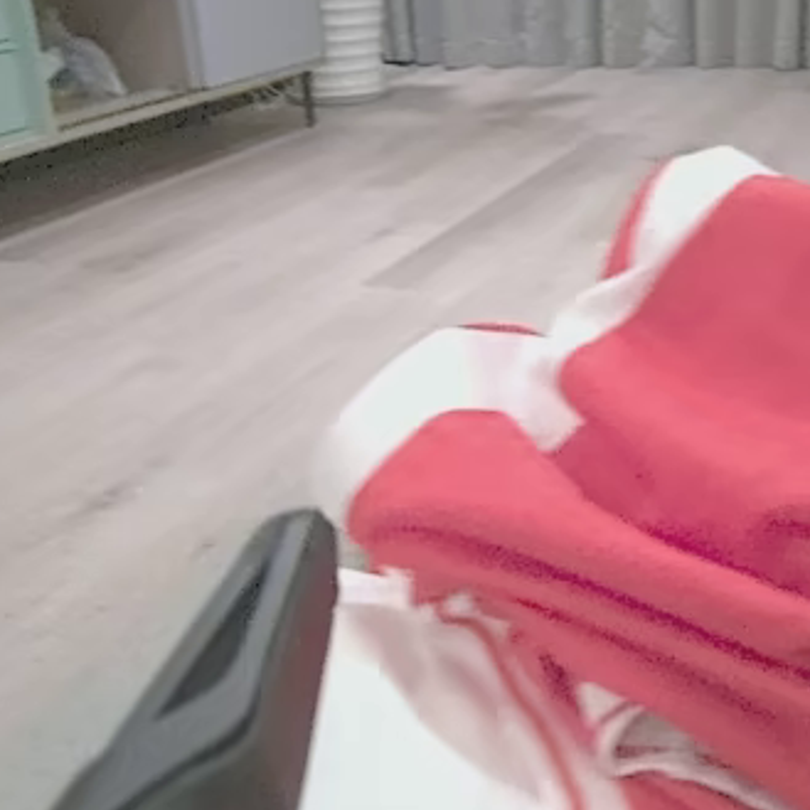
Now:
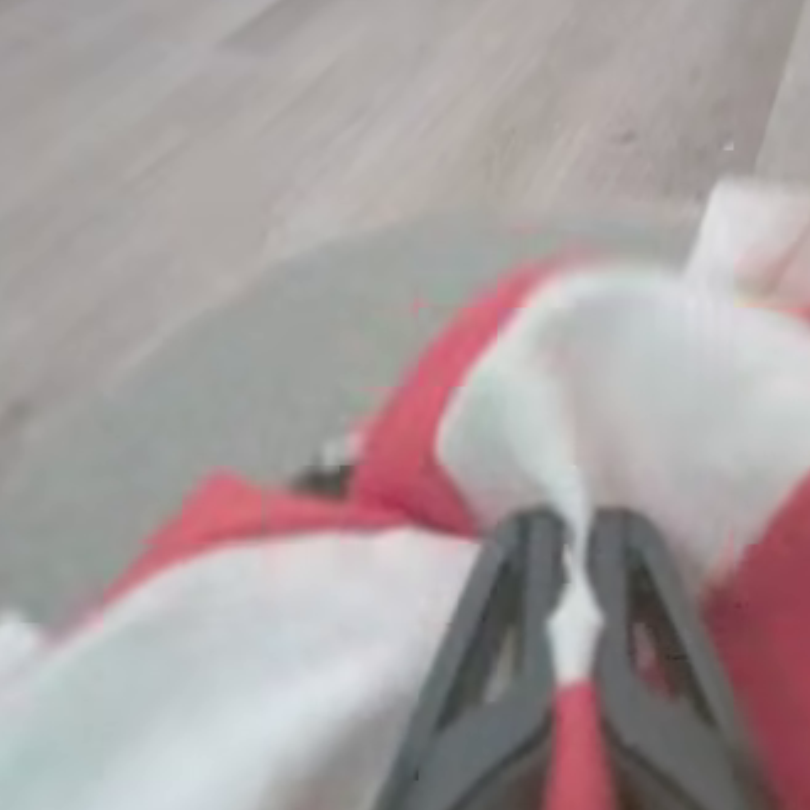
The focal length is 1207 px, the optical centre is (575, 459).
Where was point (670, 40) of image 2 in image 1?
hidden
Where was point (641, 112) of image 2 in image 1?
hidden
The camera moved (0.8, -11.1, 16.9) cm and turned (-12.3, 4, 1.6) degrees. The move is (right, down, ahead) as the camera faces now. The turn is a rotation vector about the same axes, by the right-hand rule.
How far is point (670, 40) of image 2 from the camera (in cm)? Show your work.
Match in image 1: hidden, so can't triangulate
Estimated depth ≈ 154.5 cm
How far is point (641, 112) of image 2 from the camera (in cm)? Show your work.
Match in image 1: hidden, so can't triangulate
Estimated depth ≈ 136.9 cm
